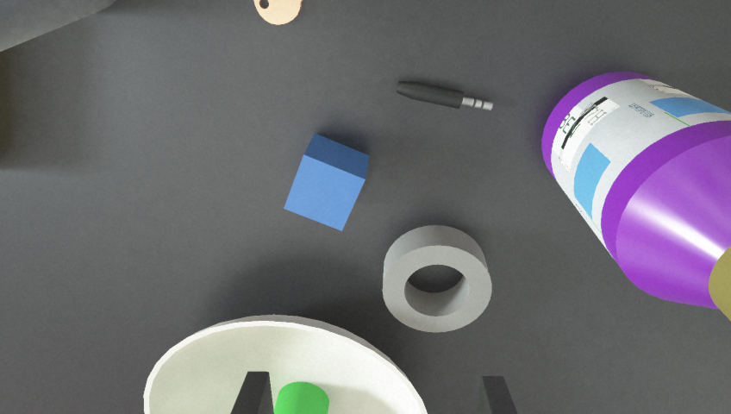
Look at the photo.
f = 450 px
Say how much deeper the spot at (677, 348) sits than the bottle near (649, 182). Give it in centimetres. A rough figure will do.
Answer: 13 centimeters
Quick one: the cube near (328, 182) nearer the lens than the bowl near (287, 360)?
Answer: Yep
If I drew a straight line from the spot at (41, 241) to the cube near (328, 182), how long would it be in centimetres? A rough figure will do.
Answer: 18 centimeters
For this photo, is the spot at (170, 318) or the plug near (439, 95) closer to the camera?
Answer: The plug near (439, 95)
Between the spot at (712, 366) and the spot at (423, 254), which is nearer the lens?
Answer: The spot at (423, 254)
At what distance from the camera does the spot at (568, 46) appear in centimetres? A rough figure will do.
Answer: 19 centimeters
